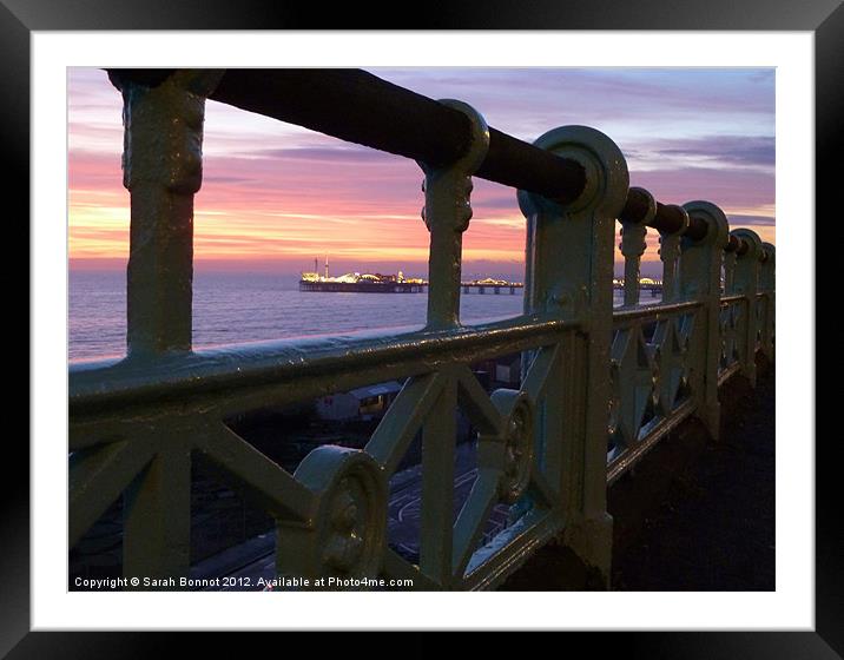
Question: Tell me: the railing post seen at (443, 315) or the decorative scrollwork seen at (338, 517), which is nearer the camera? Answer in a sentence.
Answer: The railing post seen at (443, 315) and the decorative scrollwork seen at (338, 517) differ in depth, and the closer of them is the decorative scrollwork.

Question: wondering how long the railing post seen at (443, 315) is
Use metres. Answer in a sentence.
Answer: Measured end to end, the railing post seen at (443, 315) is approximately 0.92 meters.

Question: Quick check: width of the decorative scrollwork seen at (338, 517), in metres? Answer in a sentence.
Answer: Width-wise, the decorative scrollwork seen at (338, 517) comes in at 0.21 meters.

